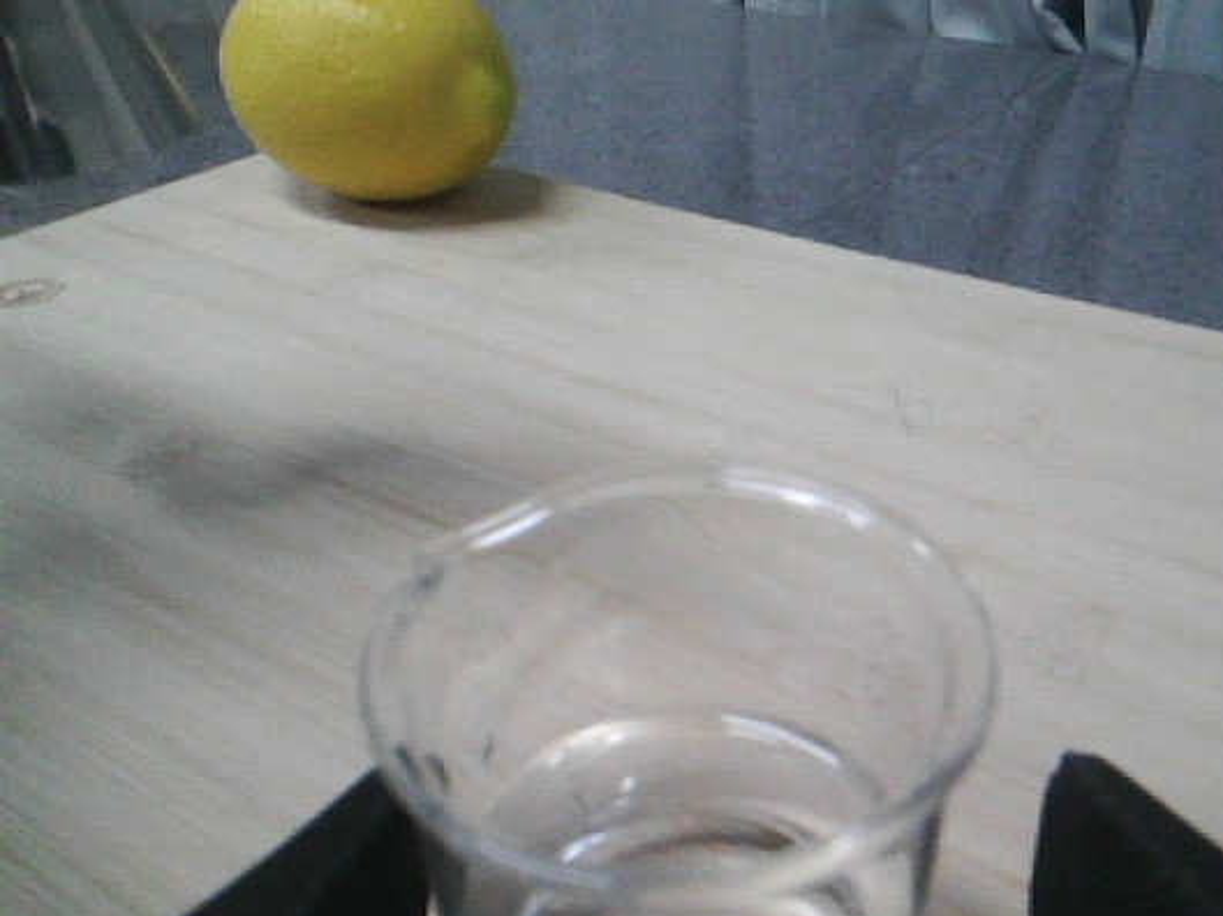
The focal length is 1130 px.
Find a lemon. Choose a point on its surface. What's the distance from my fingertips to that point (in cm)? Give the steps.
Where the fingertips would meet: pixel (754, 838), depth: about 11.7 cm
Lemon: pixel (382, 98), depth: about 29.6 cm
Ahead = object depth - fingertip depth = 29.6 - 11.7 = 17.9 cm
Right of the fingertips: about -9.5 cm
Down from the fingertips: about -14.4 cm
Straight-line distance = sqrt(ahead^2 + right^2 + down^2) = sqrt(17.9^2 + (-9.5)^2 + (-14.4)^2) = 24.9 cm
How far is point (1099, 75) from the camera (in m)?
0.541
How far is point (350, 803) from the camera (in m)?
0.101
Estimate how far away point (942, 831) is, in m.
0.146
